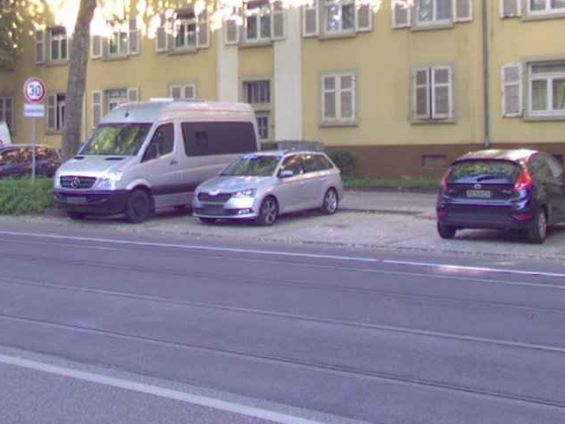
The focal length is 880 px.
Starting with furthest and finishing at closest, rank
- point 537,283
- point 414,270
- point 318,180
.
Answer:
point 318,180
point 414,270
point 537,283

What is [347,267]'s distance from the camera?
434 inches

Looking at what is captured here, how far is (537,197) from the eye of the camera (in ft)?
48.1

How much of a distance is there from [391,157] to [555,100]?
206 inches

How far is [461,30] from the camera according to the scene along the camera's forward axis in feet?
92.7

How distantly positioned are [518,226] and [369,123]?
15.8 metres

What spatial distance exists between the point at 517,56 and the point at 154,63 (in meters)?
14.1

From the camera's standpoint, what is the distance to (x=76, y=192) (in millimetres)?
17823

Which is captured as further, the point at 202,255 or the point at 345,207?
the point at 345,207

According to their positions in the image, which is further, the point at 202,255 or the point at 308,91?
the point at 308,91

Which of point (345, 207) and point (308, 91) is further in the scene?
point (308, 91)

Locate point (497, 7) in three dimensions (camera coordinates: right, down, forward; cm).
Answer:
(651, -610, 2760)

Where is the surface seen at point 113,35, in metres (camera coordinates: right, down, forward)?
(-7.08, -7.15, 35.88)

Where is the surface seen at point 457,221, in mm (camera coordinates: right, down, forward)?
(2812, 126, 14995)

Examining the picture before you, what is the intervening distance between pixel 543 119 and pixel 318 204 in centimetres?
1076

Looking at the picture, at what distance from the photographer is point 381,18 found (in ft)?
96.9

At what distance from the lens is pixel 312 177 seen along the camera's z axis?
19.1 meters

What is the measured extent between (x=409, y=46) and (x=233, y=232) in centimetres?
1428

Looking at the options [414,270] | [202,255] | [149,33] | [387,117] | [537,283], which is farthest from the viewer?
[149,33]

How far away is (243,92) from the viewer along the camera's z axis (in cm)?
3253

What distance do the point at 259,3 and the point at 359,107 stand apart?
5545 mm

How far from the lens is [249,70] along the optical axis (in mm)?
32178

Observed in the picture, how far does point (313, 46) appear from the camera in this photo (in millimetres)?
30912
